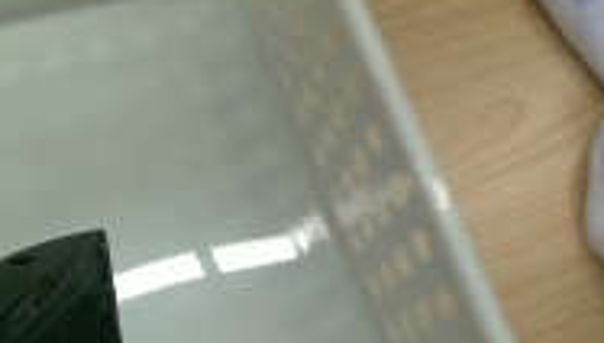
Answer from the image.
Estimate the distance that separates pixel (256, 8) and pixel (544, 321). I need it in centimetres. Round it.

Around 15cm.

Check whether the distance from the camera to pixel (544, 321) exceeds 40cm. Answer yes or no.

No.

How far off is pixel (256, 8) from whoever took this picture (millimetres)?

Around 248mm.

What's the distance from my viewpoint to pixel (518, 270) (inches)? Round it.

Around 10in.

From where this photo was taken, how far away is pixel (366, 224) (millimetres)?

Around 206mm.

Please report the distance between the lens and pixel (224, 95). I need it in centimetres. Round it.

Around 25cm.

